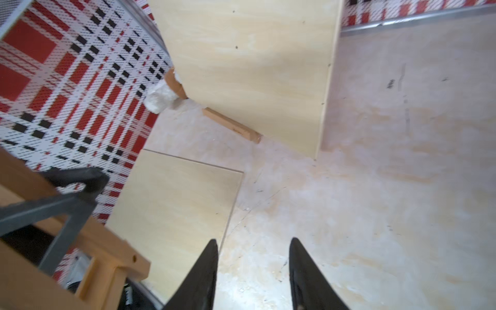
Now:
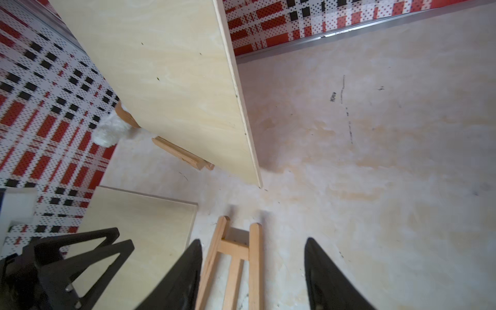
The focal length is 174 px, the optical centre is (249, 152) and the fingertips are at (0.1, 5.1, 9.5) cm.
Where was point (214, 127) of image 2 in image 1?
[285, 97]
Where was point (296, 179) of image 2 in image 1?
[347, 158]
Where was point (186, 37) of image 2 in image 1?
[293, 5]
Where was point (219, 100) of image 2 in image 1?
[305, 68]
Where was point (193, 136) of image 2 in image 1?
[254, 107]
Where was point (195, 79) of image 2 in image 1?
[283, 48]
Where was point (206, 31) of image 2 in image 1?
[321, 1]
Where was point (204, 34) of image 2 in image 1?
[318, 3]
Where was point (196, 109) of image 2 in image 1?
[271, 78]
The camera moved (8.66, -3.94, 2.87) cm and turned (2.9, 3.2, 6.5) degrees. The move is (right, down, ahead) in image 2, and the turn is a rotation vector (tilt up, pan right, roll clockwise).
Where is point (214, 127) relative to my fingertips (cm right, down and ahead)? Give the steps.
Same point in image 1: (285, 97)
Lens distortion: small
With the camera's turn undone = (285, 97) rotated by (-2.9, -3.2, -6.5) degrees = (269, 104)
Shift in x = 269 - 214 = 55 px
Pixels from centre = 269 - 249 = 20 px
Depth = (focal length × move right - pixels from centre × move ahead) / shift = (174 × 8.66 - 20 × 2.87) / 55 = (1506.84 - 57.4) / 55 = 1449.44 / 55 = 26.4 cm
Right of the camera ≈ -5.4 cm
Down from the camera ≈ -3.6 cm
Offset = (right, down, depth) - fingertips = (-5.4, -3.6, 26.4) - (0.1, 5.1, 9.5) = (-5.5, -8.7, 16.9) cm
Between the fingers? no
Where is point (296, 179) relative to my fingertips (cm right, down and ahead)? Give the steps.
Same point in image 1: (347, 158)
Lens distortion: small
With the camera's turn undone = (347, 158) rotated by (-2.9, -3.2, -6.5) degrees = (335, 156)
Shift in x = 335 - 296 = 39 px
Pixels from centre = 335 - 249 = 86 px
Depth = (focal length × move right - pixels from centre × move ahead) / shift = (174 × 8.66 - 86 × 2.87) / 39 = (1506.84 - 246.82) / 39 = 1260.02 / 39 = 32.3 cm
Right of the camera ≈ 8.8 cm
Down from the camera ≈ 4.7 cm
Offset = (right, down, depth) - fingertips = (8.8, 4.7, 32.3) - (0.1, 5.1, 9.5) = (8.7, -0.4, 22.8) cm
Between the fingers? no
